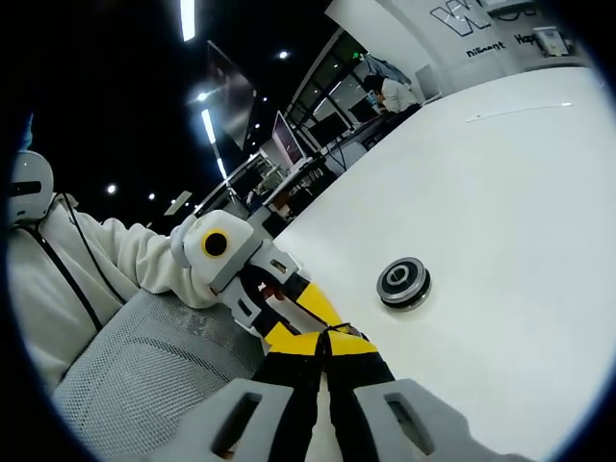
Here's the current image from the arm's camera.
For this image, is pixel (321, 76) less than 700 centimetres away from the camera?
yep

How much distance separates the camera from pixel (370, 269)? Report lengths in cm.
roughly 21.2 centimetres

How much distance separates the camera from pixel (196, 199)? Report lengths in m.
roughly 4.749 metres

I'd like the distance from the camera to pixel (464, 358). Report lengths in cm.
roughly 7.8 centimetres

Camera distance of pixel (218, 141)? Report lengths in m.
roughly 3.535 metres

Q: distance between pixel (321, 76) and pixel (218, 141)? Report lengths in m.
roughly 2.453 metres

